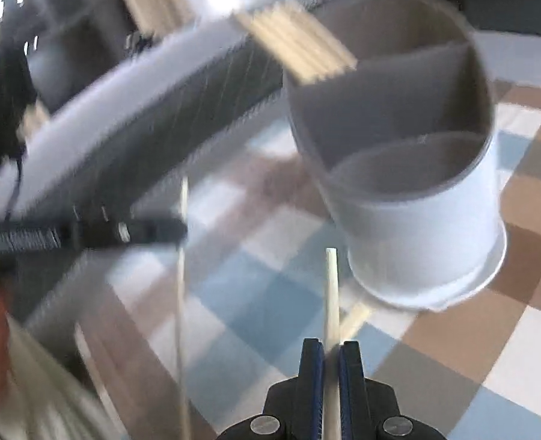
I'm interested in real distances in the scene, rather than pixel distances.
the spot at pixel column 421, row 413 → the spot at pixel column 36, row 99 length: 4.435 m.
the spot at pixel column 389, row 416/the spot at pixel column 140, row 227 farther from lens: The spot at pixel column 140, row 227.
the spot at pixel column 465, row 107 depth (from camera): 0.166 m.
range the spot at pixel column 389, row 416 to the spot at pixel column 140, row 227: 0.118 m.
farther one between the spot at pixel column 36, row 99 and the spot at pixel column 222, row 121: The spot at pixel column 36, row 99.
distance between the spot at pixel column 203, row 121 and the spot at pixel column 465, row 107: 0.678 m.
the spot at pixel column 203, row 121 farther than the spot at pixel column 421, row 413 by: 0.621 m.
